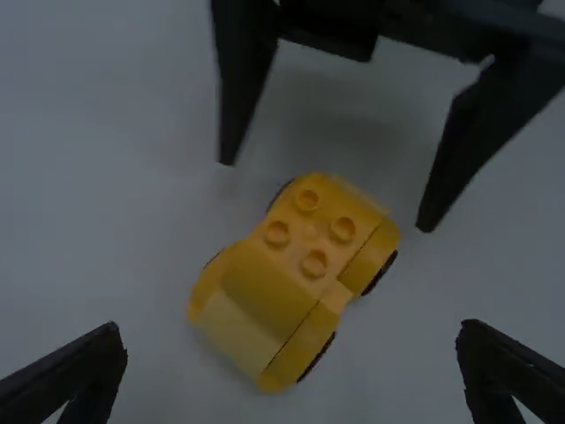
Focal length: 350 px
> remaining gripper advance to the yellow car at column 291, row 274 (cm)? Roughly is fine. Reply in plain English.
I'd say 3 cm.
